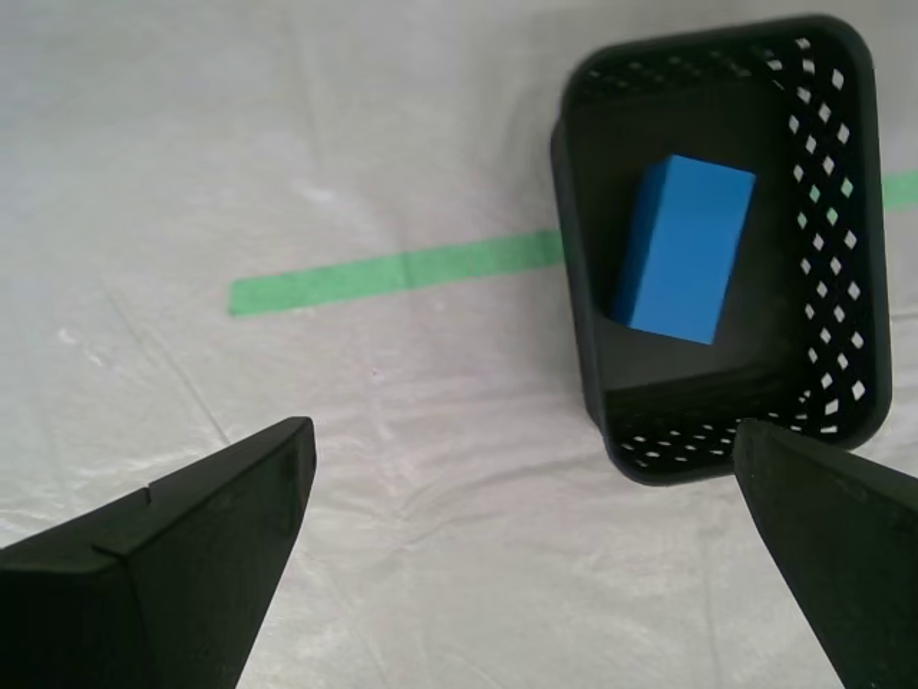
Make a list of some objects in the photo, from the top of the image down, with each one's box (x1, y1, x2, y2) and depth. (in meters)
black plastic basket: [552, 17, 891, 484], 0.307 m
blue rectangular block: [611, 156, 754, 344], 0.255 m
green tape strip: [230, 169, 918, 316], 0.295 m

